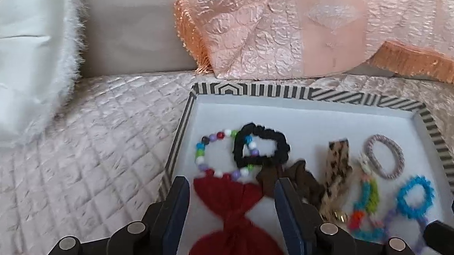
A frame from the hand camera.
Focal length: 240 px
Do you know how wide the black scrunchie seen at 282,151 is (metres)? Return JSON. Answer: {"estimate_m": 0.058}
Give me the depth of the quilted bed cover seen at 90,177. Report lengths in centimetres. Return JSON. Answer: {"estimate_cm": 25.3}
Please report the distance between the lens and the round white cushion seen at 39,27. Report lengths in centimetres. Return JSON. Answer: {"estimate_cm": 22.0}
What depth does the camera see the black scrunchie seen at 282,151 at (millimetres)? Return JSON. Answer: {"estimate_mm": 247}
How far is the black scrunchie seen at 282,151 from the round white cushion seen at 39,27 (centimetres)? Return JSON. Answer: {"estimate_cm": 34.9}
